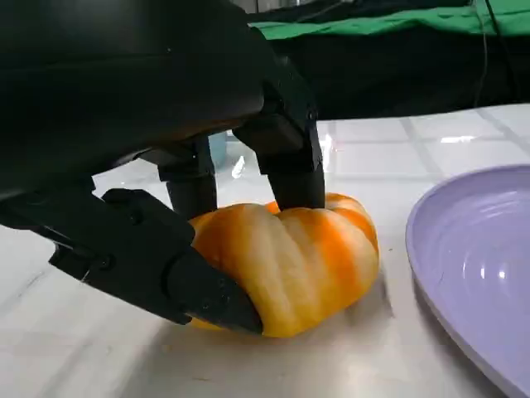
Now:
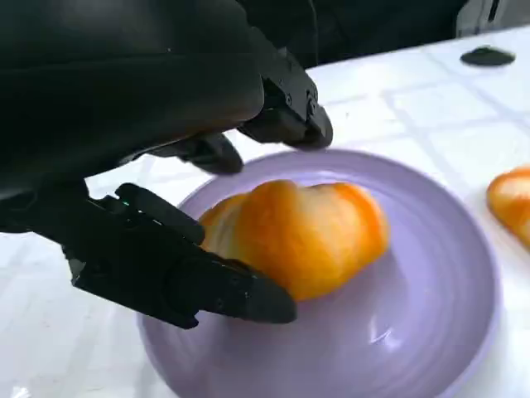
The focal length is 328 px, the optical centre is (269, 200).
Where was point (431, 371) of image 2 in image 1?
out of view
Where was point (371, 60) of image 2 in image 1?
out of view
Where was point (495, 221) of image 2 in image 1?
out of view
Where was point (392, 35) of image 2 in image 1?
out of view
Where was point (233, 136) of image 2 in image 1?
[426, 154]
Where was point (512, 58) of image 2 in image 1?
out of view
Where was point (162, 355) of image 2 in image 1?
[500, 380]
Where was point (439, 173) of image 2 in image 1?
out of view
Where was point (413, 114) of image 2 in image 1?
out of view
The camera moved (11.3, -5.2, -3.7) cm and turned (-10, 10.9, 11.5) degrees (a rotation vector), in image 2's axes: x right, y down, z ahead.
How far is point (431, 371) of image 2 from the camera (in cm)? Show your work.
In image 1: out of view, so can't triangulate
Estimated depth ≈ 14.4 cm
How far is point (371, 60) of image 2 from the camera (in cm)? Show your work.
In image 1: out of view, so can't triangulate
Estimated depth ≈ 45.1 cm
